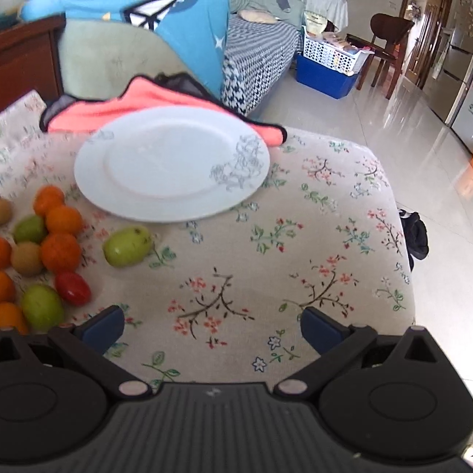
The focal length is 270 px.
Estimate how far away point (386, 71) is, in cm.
184.4
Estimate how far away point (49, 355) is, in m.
0.07
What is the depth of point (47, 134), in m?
0.32
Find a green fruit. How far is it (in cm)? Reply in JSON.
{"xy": [130, 245], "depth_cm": 18.1}
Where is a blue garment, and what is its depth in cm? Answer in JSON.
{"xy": [194, 27], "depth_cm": 29.2}
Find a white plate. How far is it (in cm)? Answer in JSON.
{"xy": [164, 165], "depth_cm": 26.9}
